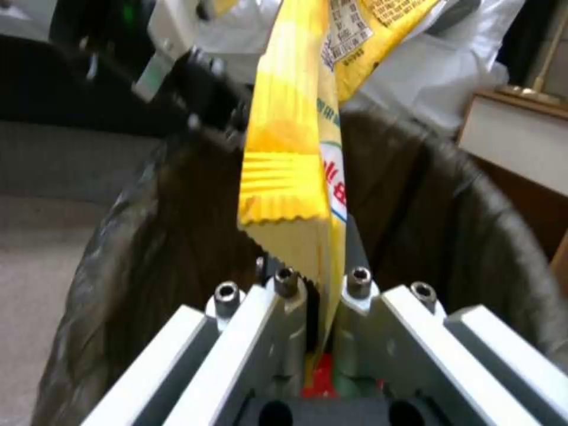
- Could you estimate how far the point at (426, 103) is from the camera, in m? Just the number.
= 0.948
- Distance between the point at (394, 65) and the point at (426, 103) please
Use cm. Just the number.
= 17.9
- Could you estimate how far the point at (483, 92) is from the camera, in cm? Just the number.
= 96.7
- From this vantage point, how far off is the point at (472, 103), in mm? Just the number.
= 1001
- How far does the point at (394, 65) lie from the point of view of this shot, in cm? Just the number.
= 85.7
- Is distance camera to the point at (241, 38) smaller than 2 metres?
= Yes.
